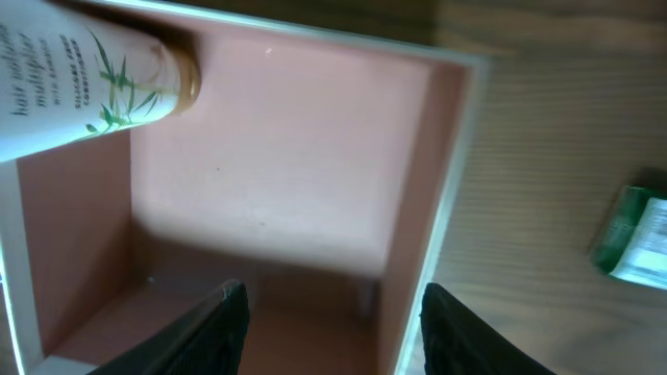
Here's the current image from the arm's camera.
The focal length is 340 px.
Determine whether the green packet is positioned to the right of the gripper in the frame. True or false?
Answer: true
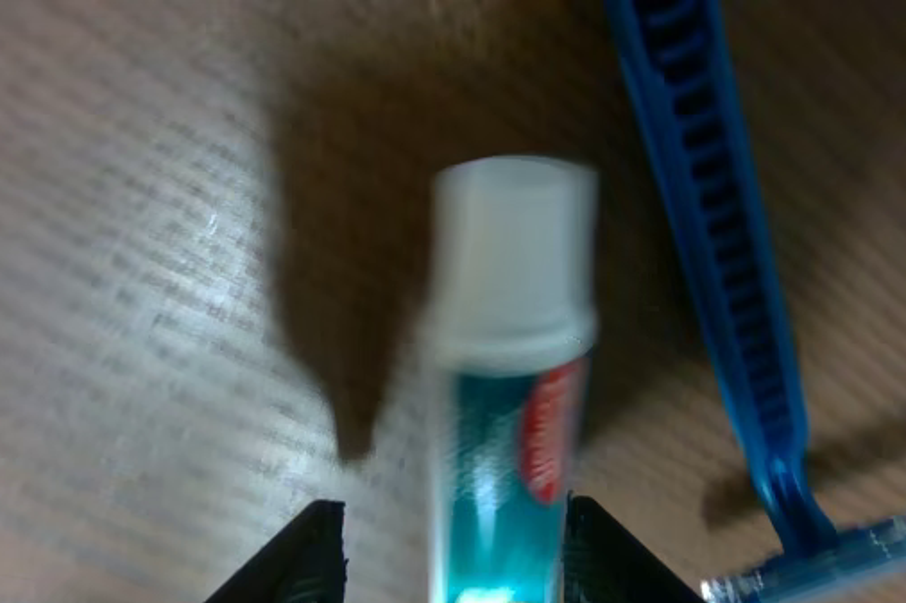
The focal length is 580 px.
Determine whether the razor at pixel (668, 29) is positioned to the right of the gripper in the frame. True or false?
Answer: true
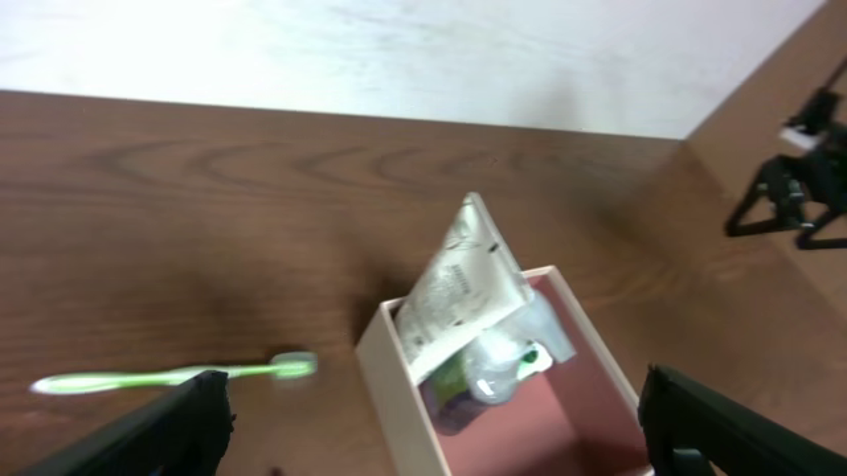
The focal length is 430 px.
Determine whether the toothbrush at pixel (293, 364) is positioned to the right of the gripper in the frame. True or false?
Answer: false
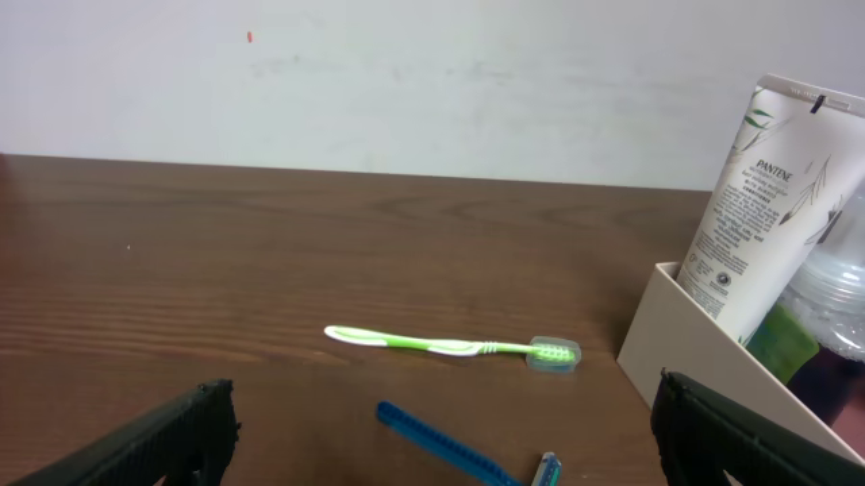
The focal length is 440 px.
Determine whether the green packet is positioned to the right of the gripper in the frame. True or false?
Answer: true
